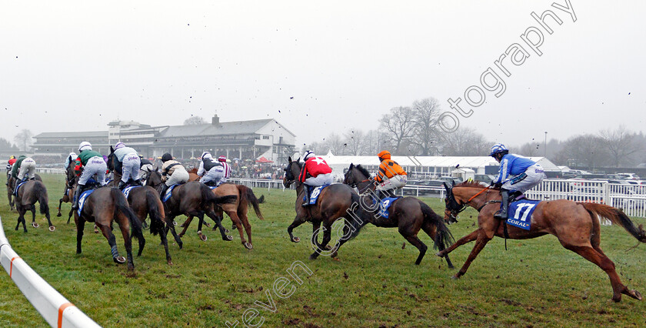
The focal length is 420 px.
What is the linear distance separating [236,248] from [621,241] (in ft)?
27.1

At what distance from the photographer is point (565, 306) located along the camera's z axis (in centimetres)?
480

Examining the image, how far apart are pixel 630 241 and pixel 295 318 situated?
8590mm

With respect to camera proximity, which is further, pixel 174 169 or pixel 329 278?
pixel 174 169

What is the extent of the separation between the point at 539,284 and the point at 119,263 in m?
5.93

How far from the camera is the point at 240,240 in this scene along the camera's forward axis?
8680 millimetres

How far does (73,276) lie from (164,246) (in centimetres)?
176

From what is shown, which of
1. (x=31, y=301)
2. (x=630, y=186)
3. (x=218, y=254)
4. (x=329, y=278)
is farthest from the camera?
(x=630, y=186)

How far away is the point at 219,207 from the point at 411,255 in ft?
12.2

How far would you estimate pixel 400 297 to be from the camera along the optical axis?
503cm

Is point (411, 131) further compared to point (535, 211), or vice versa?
point (411, 131)

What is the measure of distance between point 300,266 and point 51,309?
4.62 m

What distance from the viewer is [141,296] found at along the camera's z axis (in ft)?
15.5

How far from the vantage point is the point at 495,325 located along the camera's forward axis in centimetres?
419

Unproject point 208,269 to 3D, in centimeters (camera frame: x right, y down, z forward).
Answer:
(-166, 153, 608)

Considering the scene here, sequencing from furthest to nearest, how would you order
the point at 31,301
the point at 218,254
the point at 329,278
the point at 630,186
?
the point at 630,186, the point at 218,254, the point at 329,278, the point at 31,301

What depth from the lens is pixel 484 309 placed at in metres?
4.64

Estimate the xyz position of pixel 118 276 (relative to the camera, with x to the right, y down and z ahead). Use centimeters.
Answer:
(-270, 147, 553)

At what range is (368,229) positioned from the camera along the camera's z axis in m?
10.7

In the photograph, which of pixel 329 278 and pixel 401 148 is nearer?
pixel 329 278

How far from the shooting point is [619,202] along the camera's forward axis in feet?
42.8

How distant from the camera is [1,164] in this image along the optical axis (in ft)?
146

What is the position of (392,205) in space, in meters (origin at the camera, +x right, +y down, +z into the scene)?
(1.14, 0.69, 6.91)
